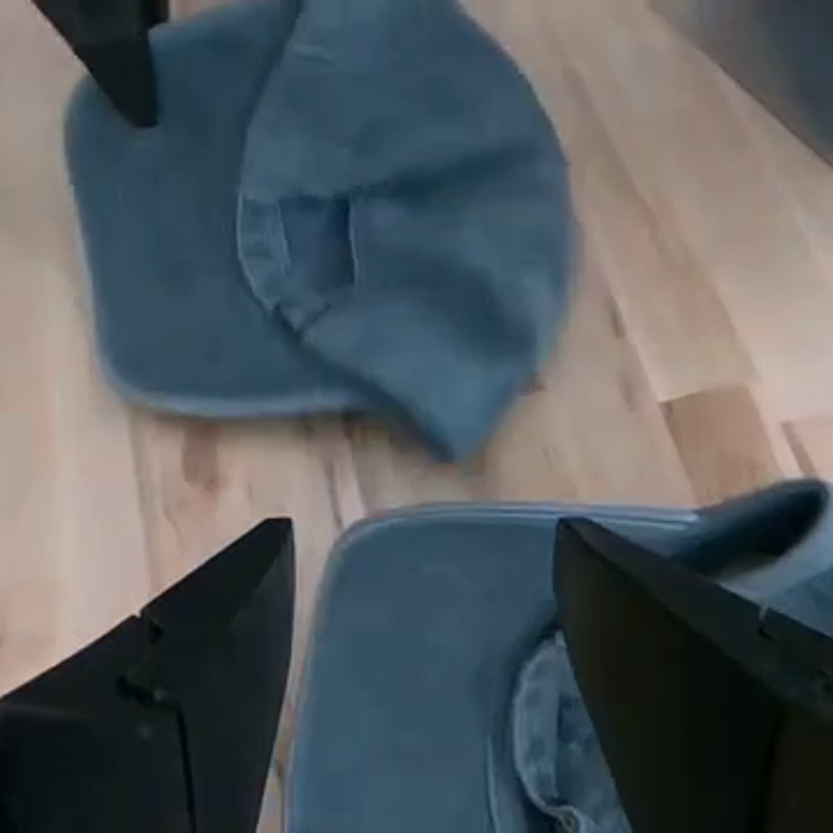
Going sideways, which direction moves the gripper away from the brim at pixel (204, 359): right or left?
right
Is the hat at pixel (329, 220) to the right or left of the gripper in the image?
left
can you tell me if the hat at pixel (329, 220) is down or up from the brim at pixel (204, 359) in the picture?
up
